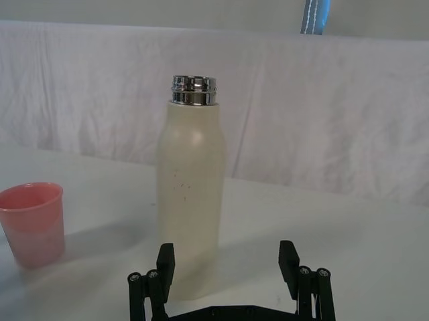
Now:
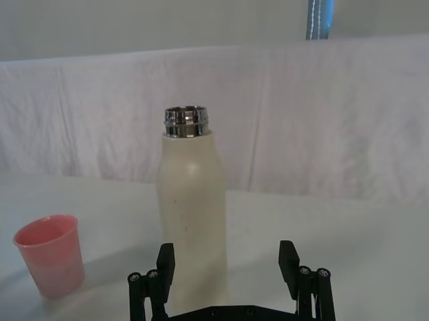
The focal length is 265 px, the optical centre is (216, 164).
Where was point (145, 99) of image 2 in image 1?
[135, 76]
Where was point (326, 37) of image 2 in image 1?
[321, 34]
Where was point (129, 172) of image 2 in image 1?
[112, 150]
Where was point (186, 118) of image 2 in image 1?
[195, 85]
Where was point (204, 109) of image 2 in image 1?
[213, 79]
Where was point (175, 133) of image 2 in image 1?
[182, 100]
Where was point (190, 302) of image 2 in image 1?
[180, 275]
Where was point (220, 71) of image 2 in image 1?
[215, 55]
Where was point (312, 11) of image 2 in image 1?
[309, 8]
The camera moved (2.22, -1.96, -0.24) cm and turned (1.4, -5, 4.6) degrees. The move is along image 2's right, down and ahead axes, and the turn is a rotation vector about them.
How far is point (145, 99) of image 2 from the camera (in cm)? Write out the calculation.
In image 1: (135, 76)
Lens distortion: small
With the camera's turn undone = (135, 76) rotated by (-1.4, 5, -4.6) degrees = (154, 91)
Disparity in x = 154 - 145 = 9 px, too small to triangulate
Estimated depth: about 64.9 cm
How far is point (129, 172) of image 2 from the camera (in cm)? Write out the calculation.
In image 1: (112, 150)
Lens distortion: small
With the camera's turn undone = (112, 150) rotated by (-1.4, 5, -4.6) degrees = (137, 164)
Disparity in x = 137 - 129 = 8 px, too small to triangulate
Estimated depth: about 73.3 cm
